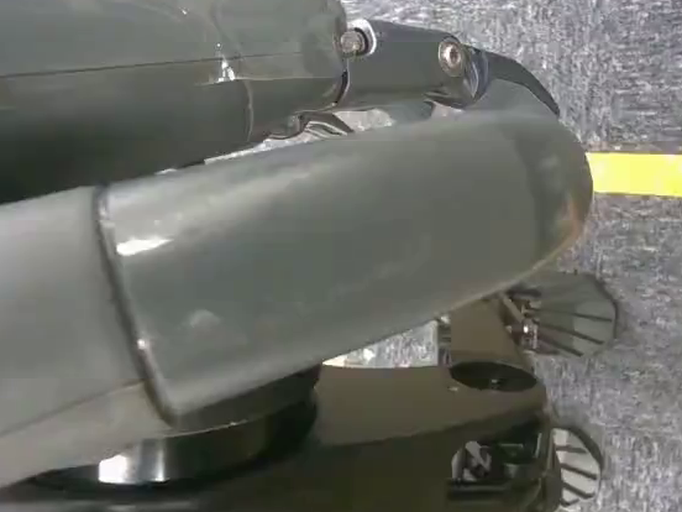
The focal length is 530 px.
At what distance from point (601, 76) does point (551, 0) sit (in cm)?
11.1

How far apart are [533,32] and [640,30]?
122 millimetres

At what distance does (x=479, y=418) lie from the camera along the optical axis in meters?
0.229

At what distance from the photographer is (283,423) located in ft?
0.628

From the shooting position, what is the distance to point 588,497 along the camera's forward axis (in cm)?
60.3

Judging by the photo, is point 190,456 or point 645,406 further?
point 645,406

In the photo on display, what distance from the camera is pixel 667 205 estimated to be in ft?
1.724

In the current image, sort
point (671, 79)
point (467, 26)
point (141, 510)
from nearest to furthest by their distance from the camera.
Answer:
1. point (141, 510)
2. point (671, 79)
3. point (467, 26)

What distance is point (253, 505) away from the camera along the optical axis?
17.6cm

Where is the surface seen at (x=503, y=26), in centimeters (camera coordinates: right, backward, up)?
(20.0, -63.3, 28.4)

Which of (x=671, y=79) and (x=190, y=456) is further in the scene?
(x=671, y=79)

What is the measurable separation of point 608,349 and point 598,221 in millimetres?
149

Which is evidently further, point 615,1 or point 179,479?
point 615,1

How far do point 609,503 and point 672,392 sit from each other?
162 mm

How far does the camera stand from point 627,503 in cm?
57.8

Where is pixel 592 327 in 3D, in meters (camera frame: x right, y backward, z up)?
(0.292, -0.582, -0.083)

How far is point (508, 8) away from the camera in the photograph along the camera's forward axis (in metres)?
0.627

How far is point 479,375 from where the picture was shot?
1.004 ft

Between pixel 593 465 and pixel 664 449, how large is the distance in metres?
0.085

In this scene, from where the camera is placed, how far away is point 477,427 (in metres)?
0.227

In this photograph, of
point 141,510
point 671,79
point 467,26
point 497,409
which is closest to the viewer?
point 141,510

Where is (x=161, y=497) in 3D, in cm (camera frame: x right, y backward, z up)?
(-5.4, -16.8, -7.4)

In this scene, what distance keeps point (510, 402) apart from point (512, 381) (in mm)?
50
